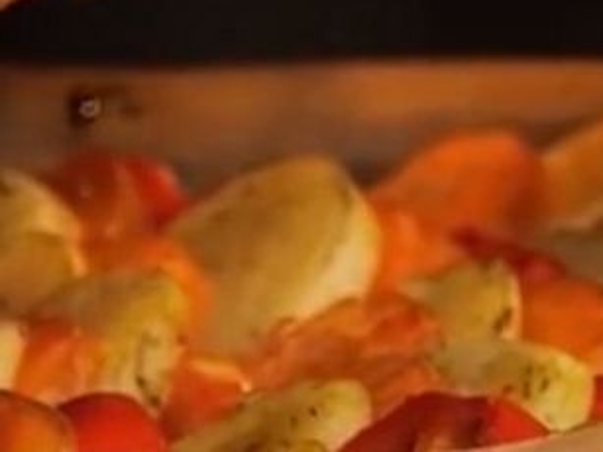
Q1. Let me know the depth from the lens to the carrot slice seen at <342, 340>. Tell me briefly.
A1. It's 0.733 m away.

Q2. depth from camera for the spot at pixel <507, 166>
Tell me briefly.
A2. Roughly 0.815 m from the viewpoint.

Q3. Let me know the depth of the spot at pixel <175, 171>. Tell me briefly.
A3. The depth is 0.805 m.

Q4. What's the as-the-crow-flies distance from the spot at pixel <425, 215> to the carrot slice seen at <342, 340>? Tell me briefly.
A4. Looks like 0.072 m.

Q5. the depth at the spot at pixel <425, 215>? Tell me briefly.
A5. It's 0.803 m away.

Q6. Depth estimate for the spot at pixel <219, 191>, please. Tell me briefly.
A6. Close to 0.792 m.

